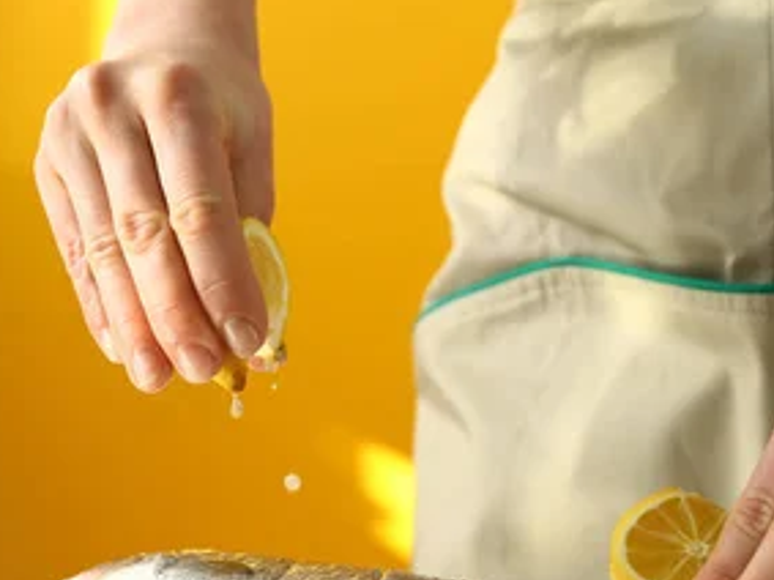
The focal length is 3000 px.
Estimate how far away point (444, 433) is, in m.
1.489
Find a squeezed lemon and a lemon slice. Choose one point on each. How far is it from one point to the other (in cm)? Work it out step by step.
Squeezed lemon: at (660, 551), depth ≈ 119.9 cm
Lemon slice: at (272, 302), depth ≈ 123.9 cm
Difference across the image ≈ 18.7 cm
Depth difference = 123.9 - 119.9 = 4.0 cm
Total distance = √(difference across the image² + depth difference²) = √(18.7² + 4.0²) = 19.1 cm
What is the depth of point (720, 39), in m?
1.391
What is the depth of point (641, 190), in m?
1.402
